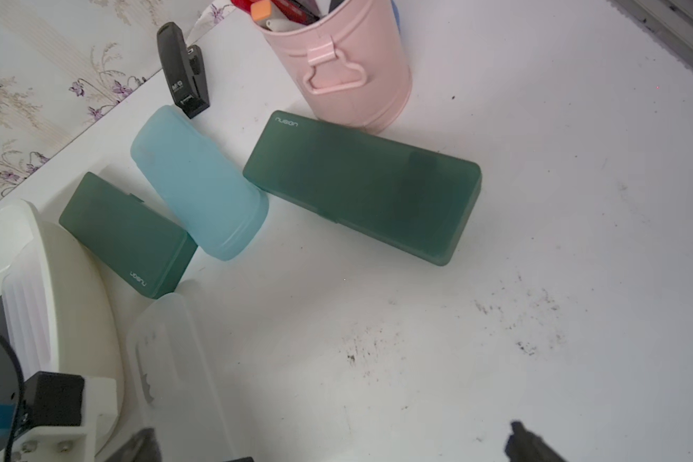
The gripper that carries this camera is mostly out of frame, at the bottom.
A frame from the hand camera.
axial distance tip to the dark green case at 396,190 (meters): 0.19
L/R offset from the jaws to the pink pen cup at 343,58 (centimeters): right 1
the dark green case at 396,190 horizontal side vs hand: right
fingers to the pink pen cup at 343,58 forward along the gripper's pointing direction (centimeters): 20
